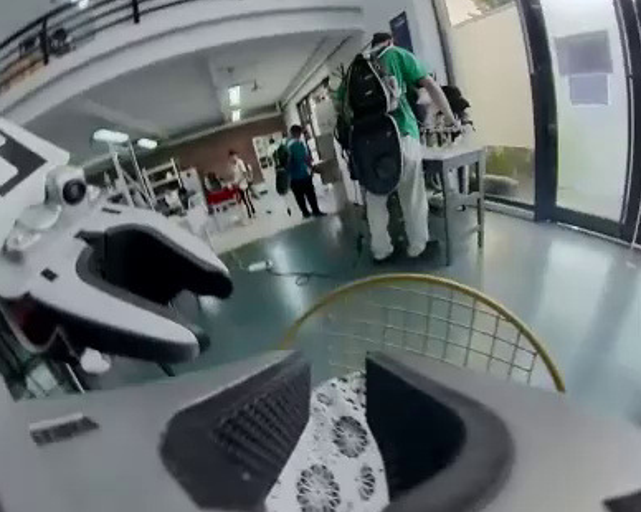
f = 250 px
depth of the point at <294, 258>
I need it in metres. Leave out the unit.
2.34
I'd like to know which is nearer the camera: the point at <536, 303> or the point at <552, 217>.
point at <536, 303>
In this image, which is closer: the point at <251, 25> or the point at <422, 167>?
point at <422, 167>
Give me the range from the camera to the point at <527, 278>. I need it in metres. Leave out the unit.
1.22
